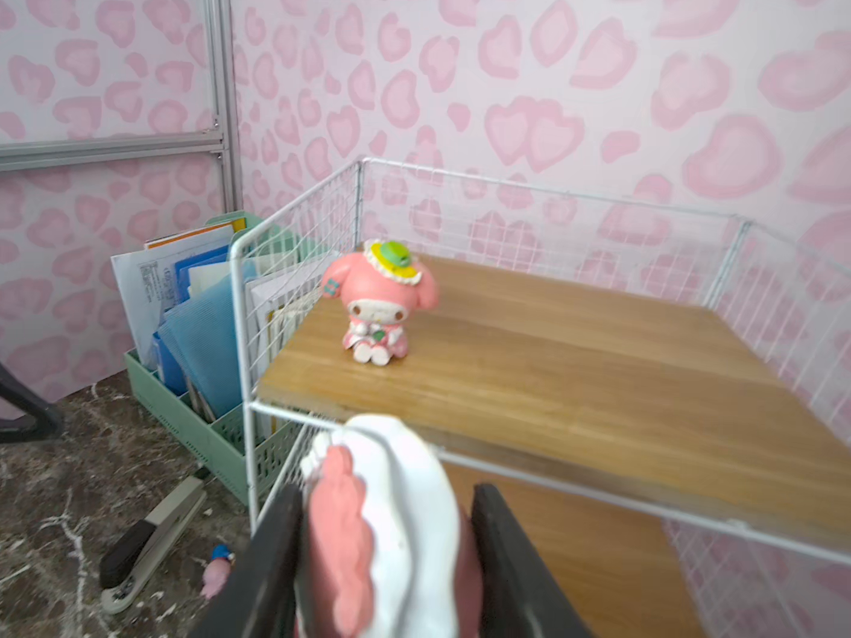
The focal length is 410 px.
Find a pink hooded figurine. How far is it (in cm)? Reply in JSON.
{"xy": [384, 284], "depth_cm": 19.1}
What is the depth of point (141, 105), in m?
0.70
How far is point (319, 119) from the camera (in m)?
0.68
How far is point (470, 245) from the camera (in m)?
0.58
